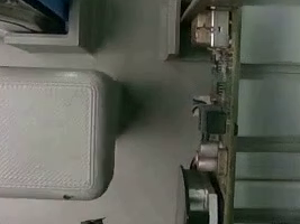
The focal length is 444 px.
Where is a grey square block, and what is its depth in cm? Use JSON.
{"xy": [44, 132], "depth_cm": 9.4}
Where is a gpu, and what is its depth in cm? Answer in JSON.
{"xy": [204, 211], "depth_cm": 16.1}
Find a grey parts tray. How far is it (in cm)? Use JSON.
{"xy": [138, 166], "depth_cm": 23.7}
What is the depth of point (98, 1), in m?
0.229
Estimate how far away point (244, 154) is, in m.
0.243
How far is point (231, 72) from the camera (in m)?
0.158
